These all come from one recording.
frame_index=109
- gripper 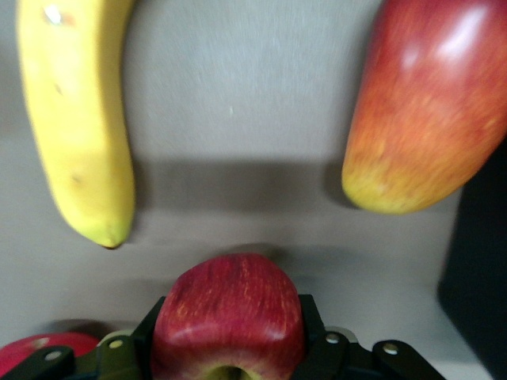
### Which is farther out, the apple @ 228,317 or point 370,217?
point 370,217

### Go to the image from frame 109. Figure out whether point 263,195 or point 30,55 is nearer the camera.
point 30,55

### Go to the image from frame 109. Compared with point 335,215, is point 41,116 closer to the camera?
yes

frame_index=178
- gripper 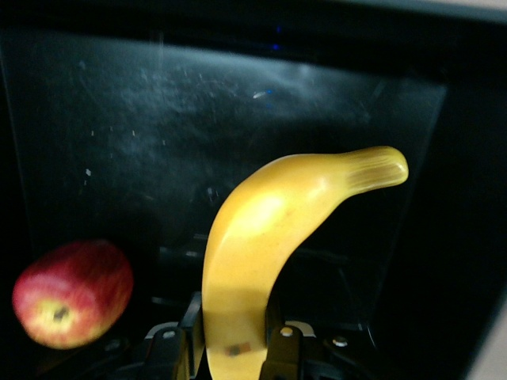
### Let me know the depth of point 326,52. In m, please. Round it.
0.19 metres

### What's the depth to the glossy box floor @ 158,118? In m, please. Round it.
0.22 metres

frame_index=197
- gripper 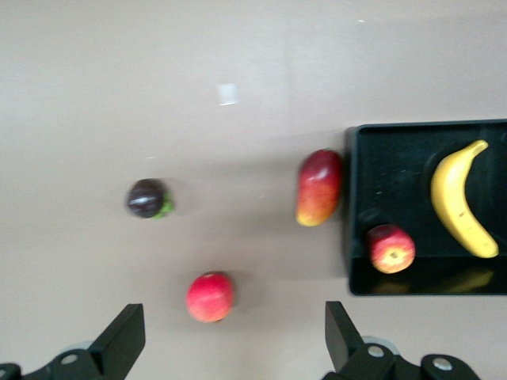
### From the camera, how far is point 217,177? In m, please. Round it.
0.50 metres

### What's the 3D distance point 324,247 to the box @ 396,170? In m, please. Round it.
0.17 metres

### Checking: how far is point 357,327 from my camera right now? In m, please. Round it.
0.56 metres

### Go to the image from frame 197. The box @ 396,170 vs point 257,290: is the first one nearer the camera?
yes

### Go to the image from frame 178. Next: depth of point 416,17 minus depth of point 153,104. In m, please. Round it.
-0.09 metres

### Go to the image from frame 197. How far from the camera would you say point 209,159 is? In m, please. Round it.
0.49 metres

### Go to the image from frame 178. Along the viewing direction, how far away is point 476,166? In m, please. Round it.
0.18 metres

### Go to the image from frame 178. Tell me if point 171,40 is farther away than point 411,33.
yes

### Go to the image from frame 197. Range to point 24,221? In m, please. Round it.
0.55 metres

